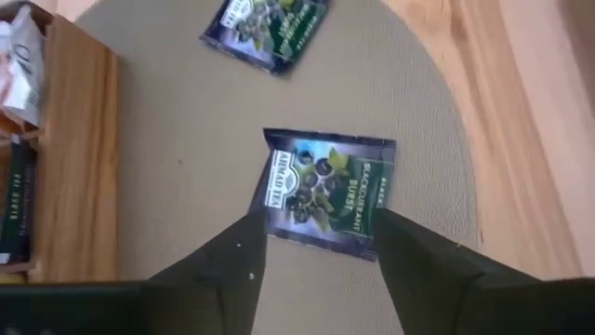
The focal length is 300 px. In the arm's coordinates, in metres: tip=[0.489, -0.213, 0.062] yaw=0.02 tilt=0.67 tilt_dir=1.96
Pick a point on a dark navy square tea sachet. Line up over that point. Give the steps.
Dark navy square tea sachet: pixel (327, 194)
Spot straight below the gripper: (344, 230)
Offset right in the image ~ -0.008 m
Offset up in the image ~ 0.020 m
Image right, in the arm's axes = (cos(yaw), sin(yaw)) = (cos(0.02), sin(0.02)) = (1.000, 0.020)
Image up, in the arm's axes = (-sin(yaw), cos(yaw)) = (-0.020, 1.000)
Move = offset right * image right + offset up * image up = -0.008 * (1.000, 0.020) + 0.020 * (-0.020, 1.000) = (-0.008, 0.020) m
New position = tip + move = (0.489, -0.213) + (-0.008, 0.020) = (0.481, -0.193) m
Length of the move = sqrt((-0.008)**2 + 0.020**2) = 0.022 m
Lined up to begin with (within 0.02 m)? 0.022 >= 0.02, so no
